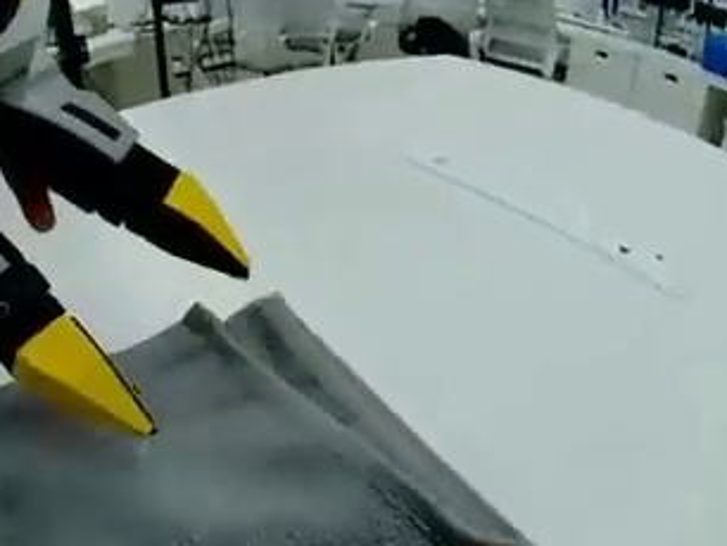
Prompt: Straight-line distance, the towel seen at (238, 475) to the spot at pixel (376, 357) in centimetres?
Response: 10.5 centimeters

Prompt: Straight-line distance, the spot at pixel (580, 257) to the spot at pixel (414, 283) in centimetres?
Response: 13.8 centimeters

Prompt: Straight-line distance, the spot at pixel (345, 96) to the spot at pixel (172, 373) in centimetres?
Response: 59.3 centimeters

Prompt: Straight-line distance, the spot at pixel (476, 423) to the spot at pixel (485, 250) in centimetres?
Response: 16.0 centimeters

